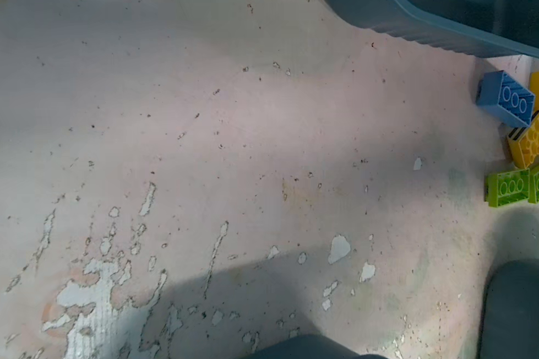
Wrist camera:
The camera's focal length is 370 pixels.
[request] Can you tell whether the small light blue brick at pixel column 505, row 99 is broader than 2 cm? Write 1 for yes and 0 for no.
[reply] 1
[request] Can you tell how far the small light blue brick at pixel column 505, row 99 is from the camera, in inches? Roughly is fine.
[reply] 14
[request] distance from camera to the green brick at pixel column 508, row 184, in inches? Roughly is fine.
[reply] 15
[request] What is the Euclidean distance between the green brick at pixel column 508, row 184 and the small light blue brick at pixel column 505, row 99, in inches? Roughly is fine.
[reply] 3
